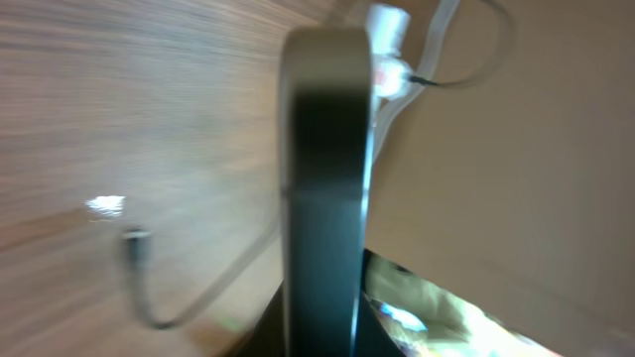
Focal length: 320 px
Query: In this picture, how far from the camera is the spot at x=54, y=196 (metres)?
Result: 0.175
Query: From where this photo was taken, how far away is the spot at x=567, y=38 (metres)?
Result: 0.651
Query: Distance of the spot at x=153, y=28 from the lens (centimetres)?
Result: 17.9
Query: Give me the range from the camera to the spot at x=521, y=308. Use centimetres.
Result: 82.9
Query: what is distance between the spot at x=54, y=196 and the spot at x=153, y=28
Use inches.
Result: 4.3
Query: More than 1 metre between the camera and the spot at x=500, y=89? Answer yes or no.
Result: no
